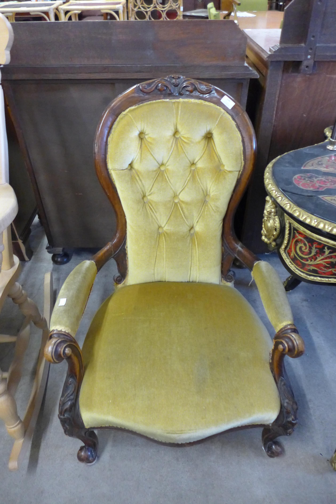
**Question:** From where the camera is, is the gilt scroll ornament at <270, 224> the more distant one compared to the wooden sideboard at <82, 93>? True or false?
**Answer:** False

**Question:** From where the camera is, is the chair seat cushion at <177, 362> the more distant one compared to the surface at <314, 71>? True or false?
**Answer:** False

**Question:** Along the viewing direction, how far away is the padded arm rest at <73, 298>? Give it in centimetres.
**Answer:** 121.7 cm

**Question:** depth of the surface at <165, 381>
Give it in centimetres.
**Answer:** 118.1 cm

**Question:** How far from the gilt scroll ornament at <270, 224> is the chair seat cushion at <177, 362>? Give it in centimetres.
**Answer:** 54.6 cm

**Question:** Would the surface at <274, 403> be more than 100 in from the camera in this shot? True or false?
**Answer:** False

